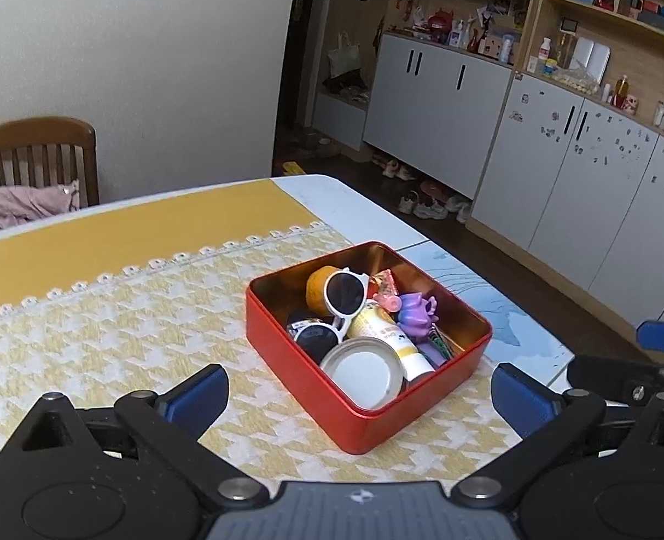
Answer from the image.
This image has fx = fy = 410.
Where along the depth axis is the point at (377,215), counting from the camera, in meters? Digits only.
0.688

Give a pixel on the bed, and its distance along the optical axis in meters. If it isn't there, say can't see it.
can't see it

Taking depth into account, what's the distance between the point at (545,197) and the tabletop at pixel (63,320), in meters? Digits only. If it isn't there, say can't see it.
2.080

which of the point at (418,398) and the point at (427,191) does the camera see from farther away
point at (427,191)

